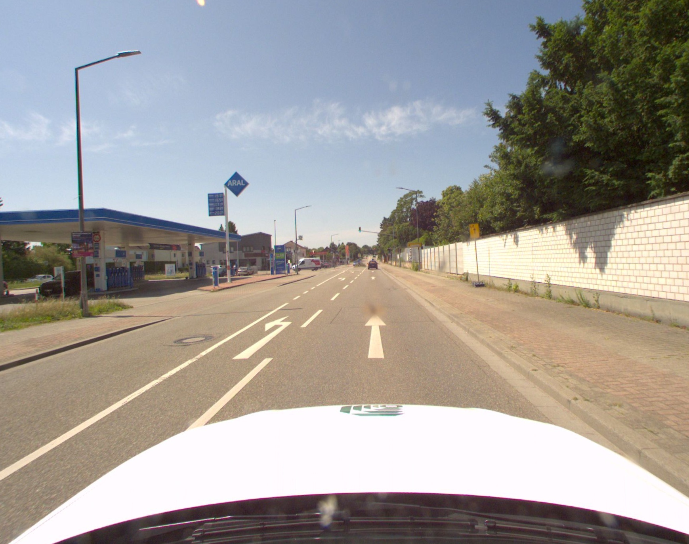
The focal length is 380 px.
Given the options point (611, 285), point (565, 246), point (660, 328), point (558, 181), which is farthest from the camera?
point (565, 246)

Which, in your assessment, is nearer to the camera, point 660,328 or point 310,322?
point 660,328

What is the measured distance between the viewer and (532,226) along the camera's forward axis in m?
12.1

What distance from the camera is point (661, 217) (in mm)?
6610

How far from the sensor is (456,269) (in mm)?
24167

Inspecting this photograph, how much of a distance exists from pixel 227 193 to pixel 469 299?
25.1 metres

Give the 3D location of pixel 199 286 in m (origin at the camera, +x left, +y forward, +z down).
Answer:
(11.44, 31.36, 1.12)

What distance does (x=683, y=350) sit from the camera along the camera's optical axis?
4.98 meters

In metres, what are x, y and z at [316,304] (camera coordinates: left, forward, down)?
(0.92, 13.52, 1.12)

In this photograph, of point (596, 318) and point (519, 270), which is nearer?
point (596, 318)

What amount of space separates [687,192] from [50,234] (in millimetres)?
35544

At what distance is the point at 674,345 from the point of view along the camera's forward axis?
528 centimetres

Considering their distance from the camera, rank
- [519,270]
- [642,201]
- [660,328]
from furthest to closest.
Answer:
[519,270] → [642,201] → [660,328]

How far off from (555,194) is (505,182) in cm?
237

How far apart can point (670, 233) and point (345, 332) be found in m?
6.28

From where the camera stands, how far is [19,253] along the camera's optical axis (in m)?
72.9

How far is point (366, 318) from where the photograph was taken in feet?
33.1

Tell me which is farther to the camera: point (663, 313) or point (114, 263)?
point (114, 263)

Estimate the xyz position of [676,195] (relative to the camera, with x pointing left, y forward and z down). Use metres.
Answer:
(-5.68, 6.19, -1.28)

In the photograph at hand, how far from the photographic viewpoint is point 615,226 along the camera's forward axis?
7.94 m

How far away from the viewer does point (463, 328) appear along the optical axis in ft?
26.7

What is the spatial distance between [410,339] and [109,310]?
12.7 m

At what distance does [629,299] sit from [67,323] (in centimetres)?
1481
